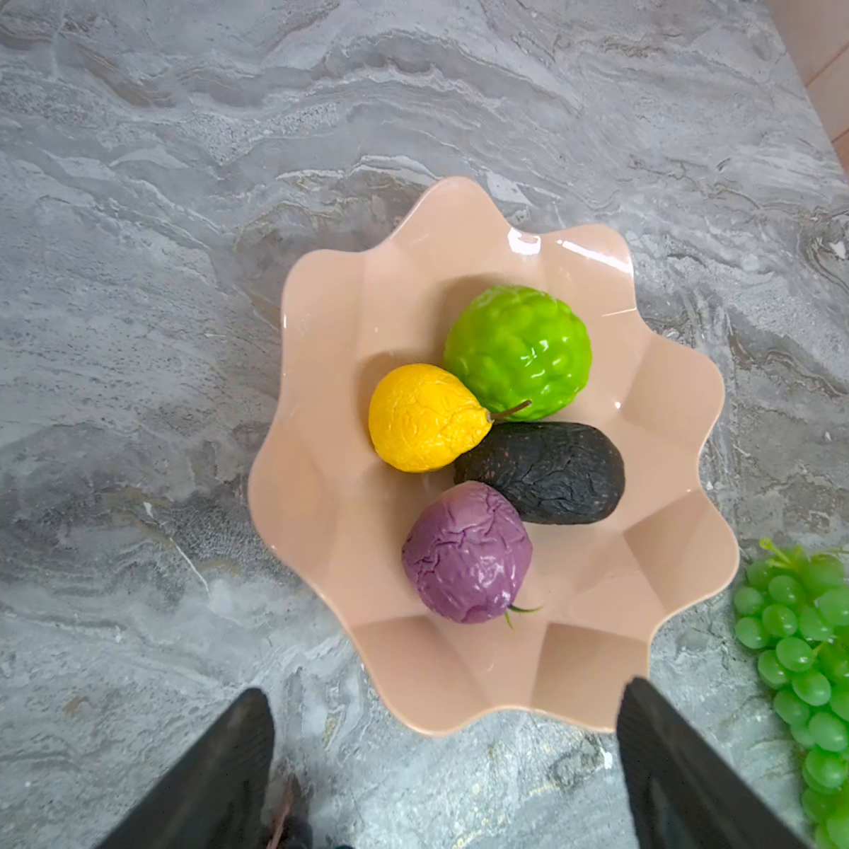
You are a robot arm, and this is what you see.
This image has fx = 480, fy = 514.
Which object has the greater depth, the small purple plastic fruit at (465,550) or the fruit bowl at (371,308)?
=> fruit bowl
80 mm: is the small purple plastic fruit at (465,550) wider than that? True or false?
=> False.
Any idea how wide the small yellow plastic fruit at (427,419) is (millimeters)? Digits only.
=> 51
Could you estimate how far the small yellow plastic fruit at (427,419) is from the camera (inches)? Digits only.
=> 8.7
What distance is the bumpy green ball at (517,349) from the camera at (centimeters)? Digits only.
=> 22.1
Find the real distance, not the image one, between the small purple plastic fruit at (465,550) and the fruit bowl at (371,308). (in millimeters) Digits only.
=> 126
